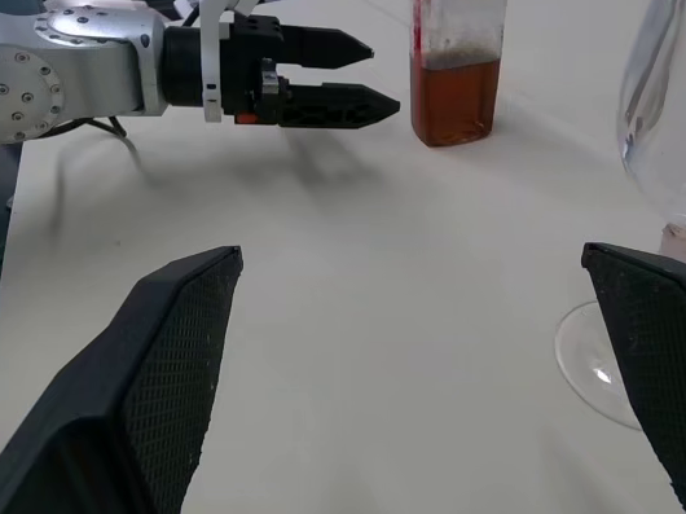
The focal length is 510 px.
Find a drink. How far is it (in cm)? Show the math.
Position in the image: (453, 97)
Edge pixels: (412, 99), (495, 99)
Apparent size = 495 − 412 = 83 px
True size ≈ 5.9 cm
Depth = focal length × true size / apparent size = 510 × 5.9 / 83 = 36.3 cm
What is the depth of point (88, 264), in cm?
29.0
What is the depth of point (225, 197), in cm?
33.1
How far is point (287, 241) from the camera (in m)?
0.294
